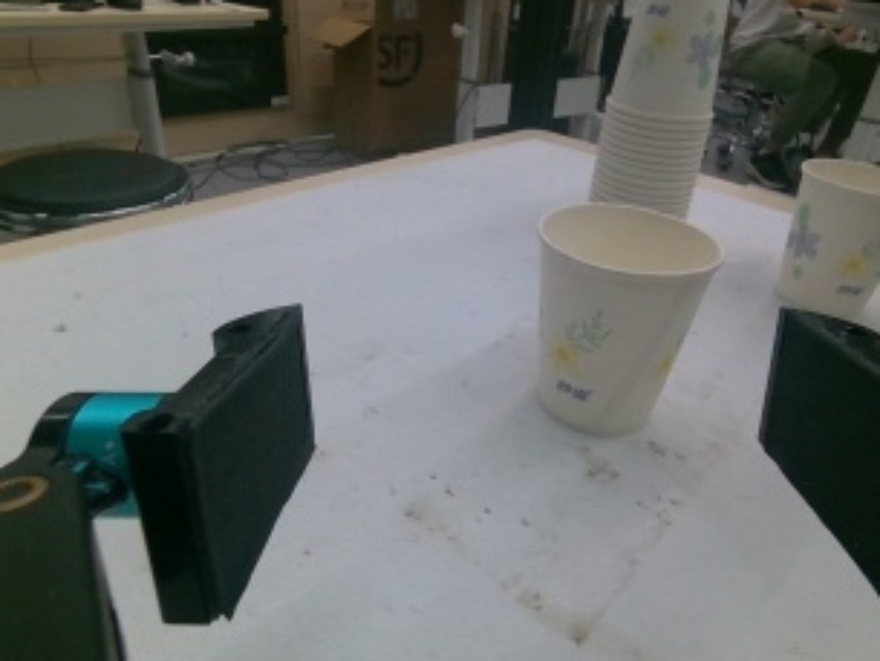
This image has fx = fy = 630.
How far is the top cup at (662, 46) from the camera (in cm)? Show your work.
Actual span ≈ 5.7 cm
Edge pixels: (628, 40), (719, 57)
Span in pixels = √((719 - 628)² + (57 - 40)²) = 93 px
Distance from the camera = focal length × actual span / span in pixels = 630 × 5.7 / 93 = 38.6 cm
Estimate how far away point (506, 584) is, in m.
0.20
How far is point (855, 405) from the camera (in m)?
0.08
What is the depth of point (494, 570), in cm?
20.5
